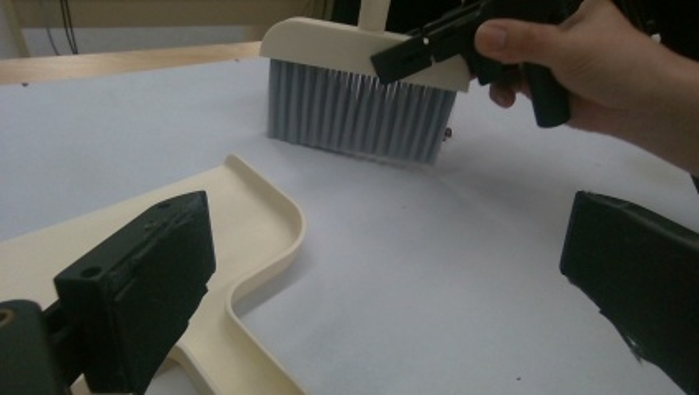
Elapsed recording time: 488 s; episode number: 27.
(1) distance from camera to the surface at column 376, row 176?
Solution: Around 0.301 m.
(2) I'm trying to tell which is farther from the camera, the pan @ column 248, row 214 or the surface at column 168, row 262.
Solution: The pan @ column 248, row 214.
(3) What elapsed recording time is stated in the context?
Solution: The stated elapsed recording time is 488 s.
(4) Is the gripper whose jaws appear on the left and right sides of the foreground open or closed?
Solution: The gripper is open.
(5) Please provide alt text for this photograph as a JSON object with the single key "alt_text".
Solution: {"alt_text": "A cream brush with grey bristles and a cream dustpan on a pale tabletop, with a hand holding a black device near the brush and black gripper jaws in the foreground."}
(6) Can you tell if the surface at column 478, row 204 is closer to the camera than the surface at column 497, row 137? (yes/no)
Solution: Yes.
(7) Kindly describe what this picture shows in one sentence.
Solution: The picture shows a cream-coloured dustpan and a matching brush with grey bristles on a pale surface, with a person's hand holding a black device beside the brush and a pair of black gripper jaws in the foreground.
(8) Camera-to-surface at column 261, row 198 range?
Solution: Around 0.237 m.
